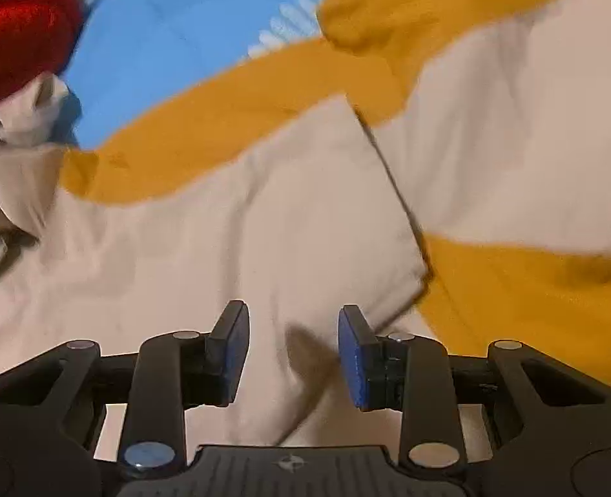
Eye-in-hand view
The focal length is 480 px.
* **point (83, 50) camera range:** 0.528 m
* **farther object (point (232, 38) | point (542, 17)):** point (232, 38)
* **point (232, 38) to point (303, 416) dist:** 0.318 m
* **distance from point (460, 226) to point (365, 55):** 0.140 m
